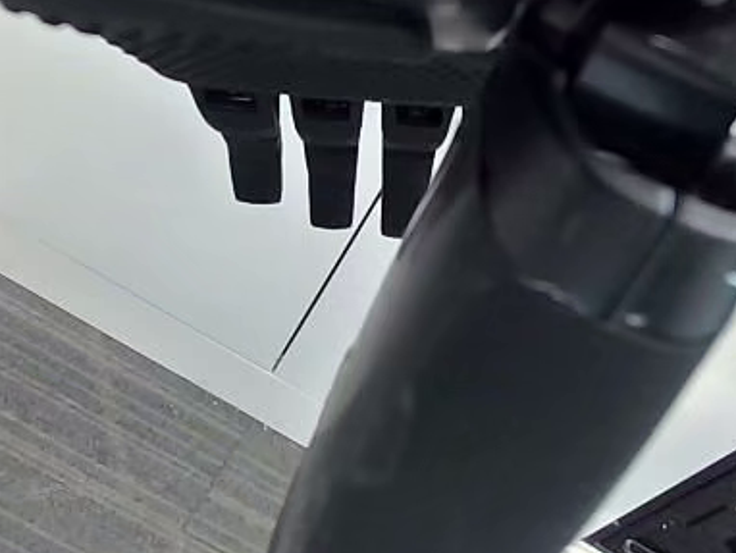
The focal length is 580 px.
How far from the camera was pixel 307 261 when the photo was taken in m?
0.626

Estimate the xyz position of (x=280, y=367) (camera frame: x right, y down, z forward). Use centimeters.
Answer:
(-11.1, 11.3, 77.0)

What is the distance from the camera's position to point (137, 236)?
0.683 metres

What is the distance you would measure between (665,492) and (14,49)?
2.774ft

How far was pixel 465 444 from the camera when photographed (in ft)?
0.194

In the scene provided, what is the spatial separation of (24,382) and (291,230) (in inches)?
13.69

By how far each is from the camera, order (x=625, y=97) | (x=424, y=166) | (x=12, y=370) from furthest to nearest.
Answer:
(x=12, y=370)
(x=424, y=166)
(x=625, y=97)

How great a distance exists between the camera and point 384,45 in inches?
2.16

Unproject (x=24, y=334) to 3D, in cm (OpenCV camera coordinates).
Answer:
(-39.7, 6.4, 72.5)

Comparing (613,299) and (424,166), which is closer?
(613,299)

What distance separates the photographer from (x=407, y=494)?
6.5cm

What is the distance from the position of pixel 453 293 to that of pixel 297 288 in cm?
61.0

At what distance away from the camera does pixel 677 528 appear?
73.8 cm

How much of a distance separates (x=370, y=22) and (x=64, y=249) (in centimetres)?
76.5

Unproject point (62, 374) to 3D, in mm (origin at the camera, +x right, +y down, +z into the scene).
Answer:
(-346, 109, 713)

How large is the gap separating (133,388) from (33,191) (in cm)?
25.3

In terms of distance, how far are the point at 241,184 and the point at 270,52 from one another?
82mm

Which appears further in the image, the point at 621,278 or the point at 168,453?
the point at 168,453

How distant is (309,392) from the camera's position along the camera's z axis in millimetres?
788

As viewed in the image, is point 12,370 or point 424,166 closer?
point 424,166

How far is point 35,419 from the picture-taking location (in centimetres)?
66.7

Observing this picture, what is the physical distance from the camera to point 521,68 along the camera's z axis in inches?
2.02

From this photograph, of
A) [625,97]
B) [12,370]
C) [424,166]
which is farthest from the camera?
[12,370]
